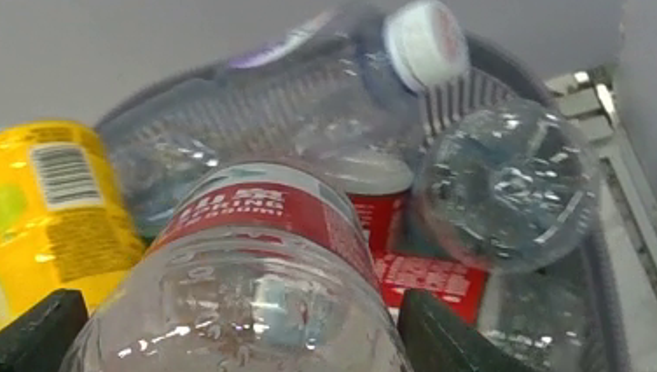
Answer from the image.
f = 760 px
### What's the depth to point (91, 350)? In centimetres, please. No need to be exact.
11

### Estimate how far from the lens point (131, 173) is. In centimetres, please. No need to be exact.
33

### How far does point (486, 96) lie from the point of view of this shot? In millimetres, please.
291

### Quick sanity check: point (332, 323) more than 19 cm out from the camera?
Nope.

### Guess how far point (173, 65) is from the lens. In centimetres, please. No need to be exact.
55

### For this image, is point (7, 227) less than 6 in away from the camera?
Nope.

